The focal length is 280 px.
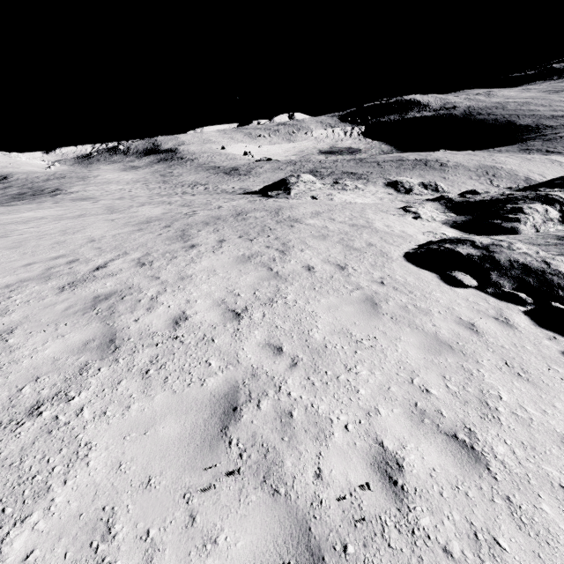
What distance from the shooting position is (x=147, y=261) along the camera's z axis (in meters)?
8.42

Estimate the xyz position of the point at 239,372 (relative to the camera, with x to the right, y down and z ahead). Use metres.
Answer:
(-0.64, 1.35, 4.22)

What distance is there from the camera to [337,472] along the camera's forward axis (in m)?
2.96

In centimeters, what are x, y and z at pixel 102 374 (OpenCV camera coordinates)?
(-255, 132, 401)

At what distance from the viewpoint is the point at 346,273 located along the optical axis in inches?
321

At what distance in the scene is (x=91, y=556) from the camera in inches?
88.4

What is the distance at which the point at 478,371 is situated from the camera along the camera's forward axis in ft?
15.2

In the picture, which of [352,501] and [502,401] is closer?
[352,501]

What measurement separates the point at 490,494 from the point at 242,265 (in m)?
6.76

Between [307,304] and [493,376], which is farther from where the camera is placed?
[307,304]

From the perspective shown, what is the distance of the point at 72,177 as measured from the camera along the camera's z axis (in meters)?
75.6

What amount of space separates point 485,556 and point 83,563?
3317 mm

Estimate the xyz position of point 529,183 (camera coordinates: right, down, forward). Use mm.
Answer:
(33008, -13121, 37656)

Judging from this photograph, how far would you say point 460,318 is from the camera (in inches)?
245

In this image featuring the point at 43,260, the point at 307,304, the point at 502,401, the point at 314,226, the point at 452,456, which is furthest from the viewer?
the point at 314,226

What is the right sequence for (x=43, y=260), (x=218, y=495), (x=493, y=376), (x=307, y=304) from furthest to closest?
(x=43, y=260), (x=307, y=304), (x=493, y=376), (x=218, y=495)

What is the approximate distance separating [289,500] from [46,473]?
2.41 metres

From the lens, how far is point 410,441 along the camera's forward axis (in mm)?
3340

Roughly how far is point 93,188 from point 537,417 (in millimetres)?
60206

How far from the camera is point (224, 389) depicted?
12.8ft

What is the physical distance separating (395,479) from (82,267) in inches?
342

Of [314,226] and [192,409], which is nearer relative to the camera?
[192,409]

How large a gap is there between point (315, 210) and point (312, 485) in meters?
18.2
